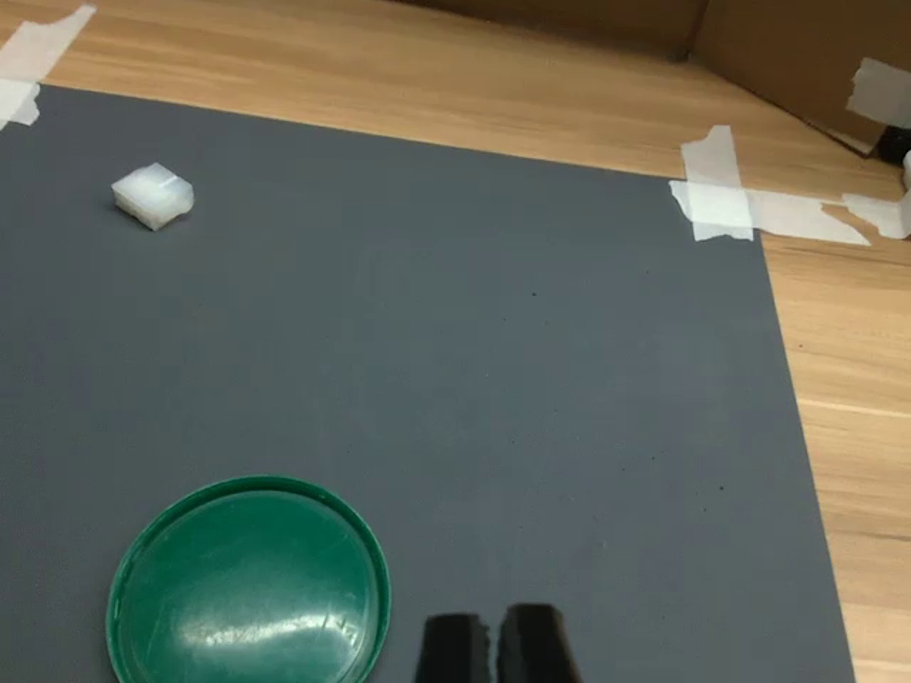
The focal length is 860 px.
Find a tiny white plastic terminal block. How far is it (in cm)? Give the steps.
Pixel: (153, 195)
Endpoints: (125, 211), (182, 179)
Span in the image = sqrt((182 - 125)^2 + (211 - 179)^2) = 65 px
True span: about 2.8 cm
Depth = focal length * true span / span in the image = 860 * 2.8 / 65 = 37.0 cm
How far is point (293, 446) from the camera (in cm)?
31.6
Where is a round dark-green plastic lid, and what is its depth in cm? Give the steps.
Pixel: (254, 582)
Endpoints: (114, 579), (387, 579)
Span in the image = 387 - 114 = 273 px
True span: about 8.4 cm
Depth = focal length * true span / span in the image = 860 * 8.4 / 273 = 26.5 cm
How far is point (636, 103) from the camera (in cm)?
49.6
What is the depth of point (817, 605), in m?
0.30
